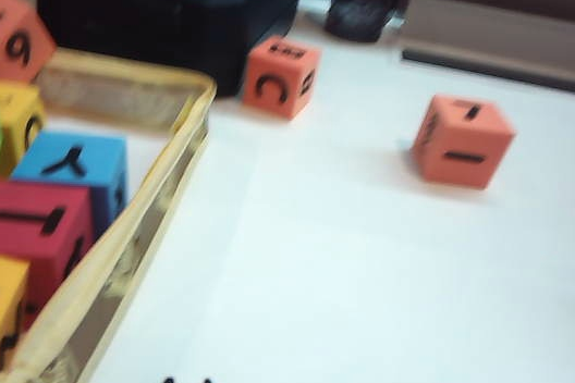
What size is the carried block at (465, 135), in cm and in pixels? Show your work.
True size ≈ 6.9 cm
Endpoints: (446, 182), (479, 101)
Apparent size = √((479 − 446)² + (182 − 101)²) = 87 px
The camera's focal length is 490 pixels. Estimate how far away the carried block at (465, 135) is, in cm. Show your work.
Depth = focal length × true size ÷ apparent size = 490 × 6.9 ÷ 87 = 38.9 cm
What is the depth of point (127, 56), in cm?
44.8
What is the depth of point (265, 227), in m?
0.33
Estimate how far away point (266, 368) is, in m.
0.24
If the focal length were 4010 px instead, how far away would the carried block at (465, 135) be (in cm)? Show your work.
Depth = focal length × true size ÷ apparent size = 4010 × 6.9 ÷ 87 = 318.0 cm
